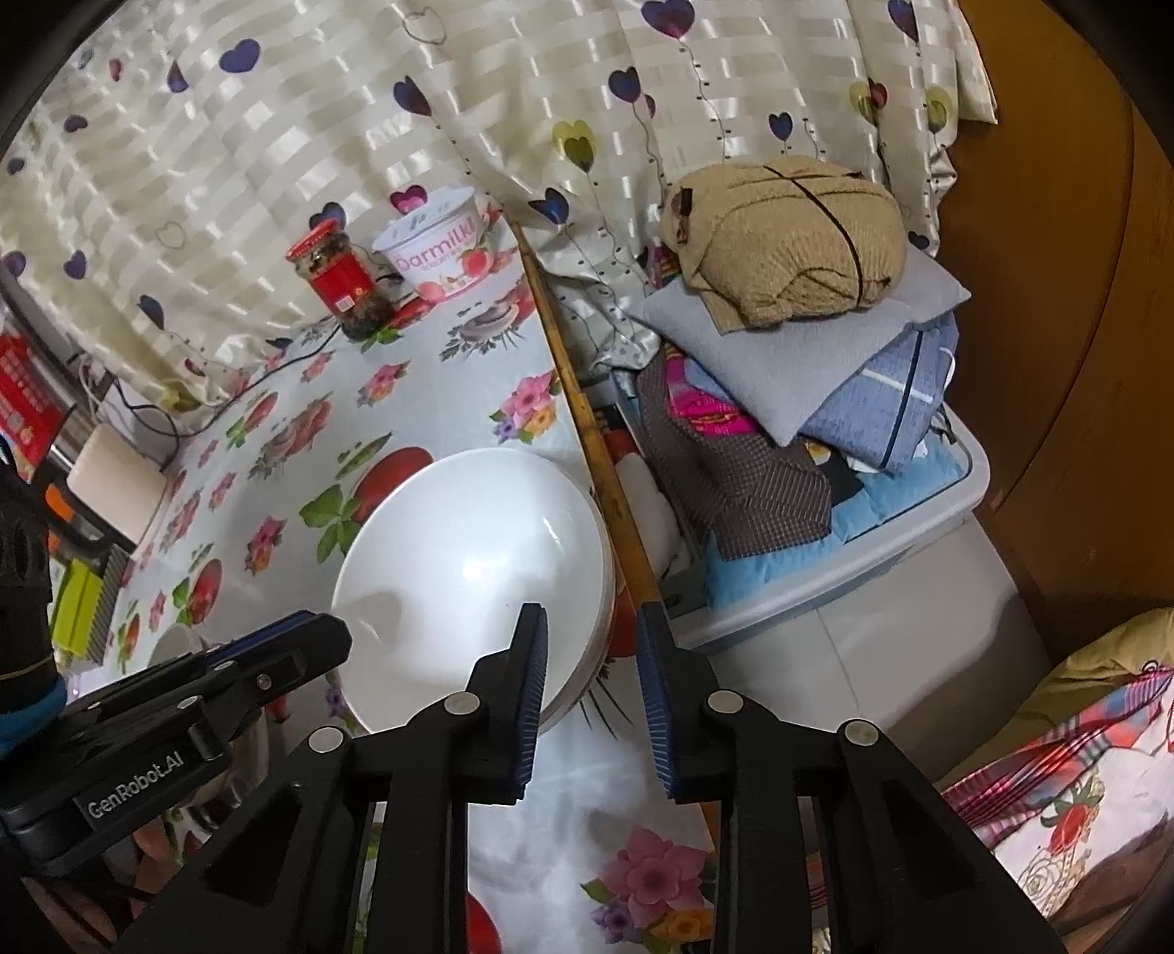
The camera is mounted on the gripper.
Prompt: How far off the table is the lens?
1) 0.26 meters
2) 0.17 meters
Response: 2

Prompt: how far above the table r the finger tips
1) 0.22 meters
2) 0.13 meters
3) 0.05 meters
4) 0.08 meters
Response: 3

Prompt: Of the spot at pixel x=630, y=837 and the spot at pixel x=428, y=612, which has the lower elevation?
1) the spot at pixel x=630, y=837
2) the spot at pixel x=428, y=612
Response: 1

